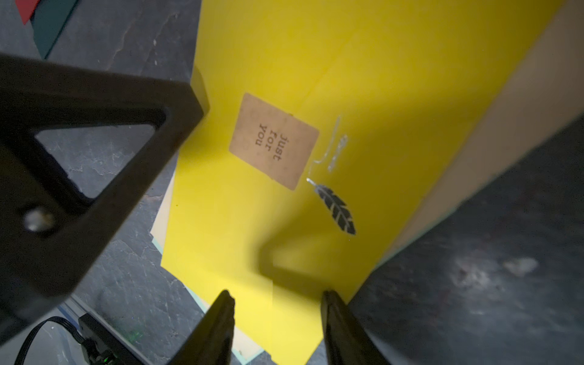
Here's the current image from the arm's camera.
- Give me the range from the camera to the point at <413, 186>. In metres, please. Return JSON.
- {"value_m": 0.069}
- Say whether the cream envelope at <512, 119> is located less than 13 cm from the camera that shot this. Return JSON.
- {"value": true}
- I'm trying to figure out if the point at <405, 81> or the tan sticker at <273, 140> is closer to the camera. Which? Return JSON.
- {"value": "point at <405, 81>"}
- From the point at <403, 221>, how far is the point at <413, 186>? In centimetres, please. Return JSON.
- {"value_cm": 1.3}
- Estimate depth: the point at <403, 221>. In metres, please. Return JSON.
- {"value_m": 0.074}
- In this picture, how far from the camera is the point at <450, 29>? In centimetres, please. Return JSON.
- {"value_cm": 5.8}
